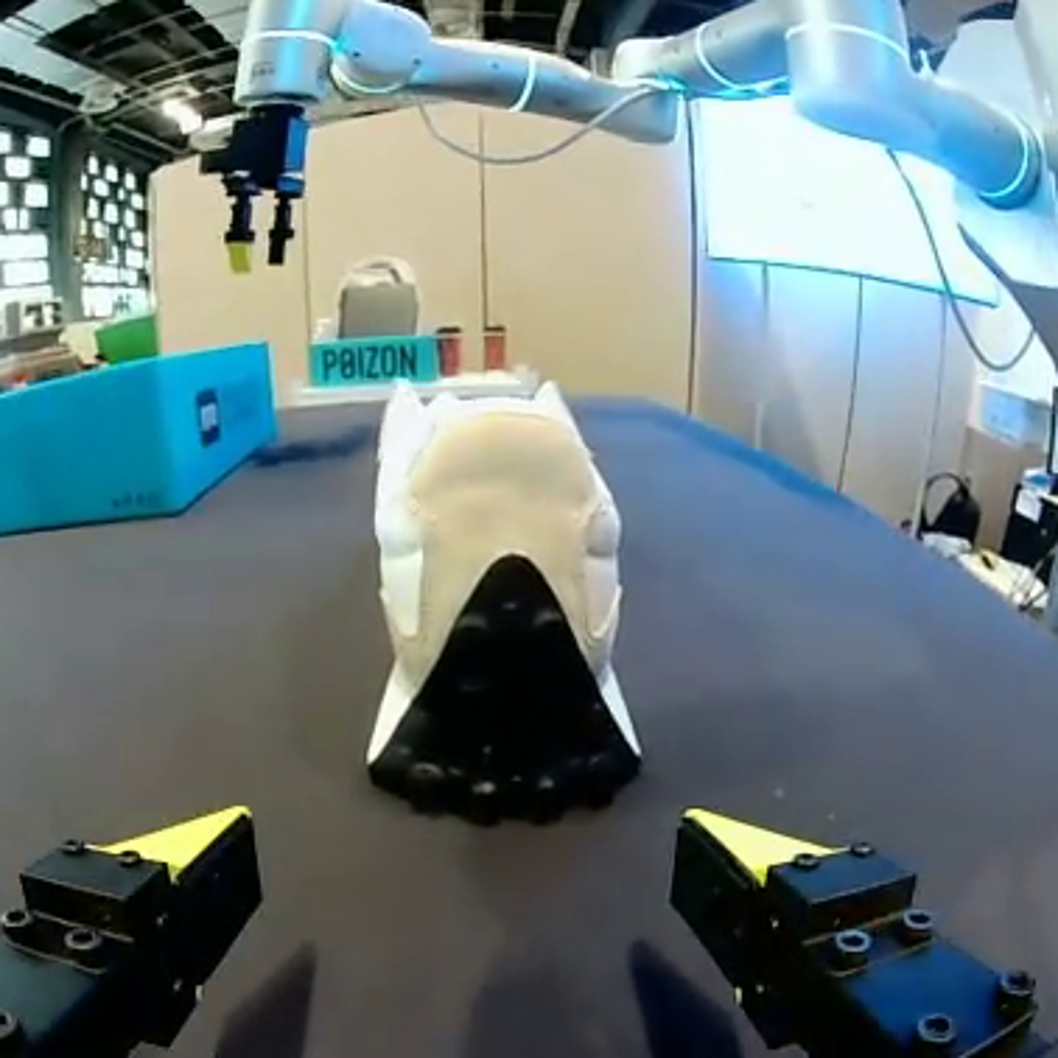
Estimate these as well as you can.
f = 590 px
1. Moving straight from the camera at a steady speed, which of the shoe at 505,720 or the teal shoebox at 113,443 would be reached later?
A. the teal shoebox
B. the shoe
A. the teal shoebox
2. If a level laser beam moves downward across the image from its top, which of the teal shoebox at 113,443 or the shoe at 505,720 does it cross first?
A. the shoe
B. the teal shoebox
B. the teal shoebox
3. Seen from the camera, does reaching the teal shoebox at 113,443 from its left put the hand between the shoe at 505,720 and the teal shoebox at 113,443?
A. no
B. yes
A. no
